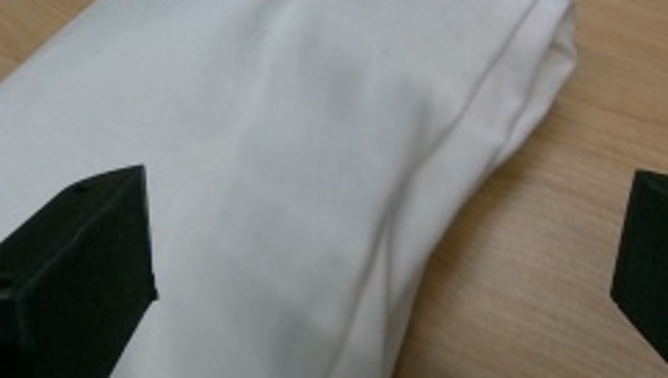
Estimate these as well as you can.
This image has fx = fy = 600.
- pixel 614,208 further from lens than pixel 362,200
(Y/N)
- Y
- What distance separates pixel 244,362 from pixel 514,120?
- 9.1 cm
- From where this photo was taken, how far away is pixel 655,238?
- 9.0 cm
- Any idea how far pixel 362,200 is from pixel 536,302?
- 5.2 cm
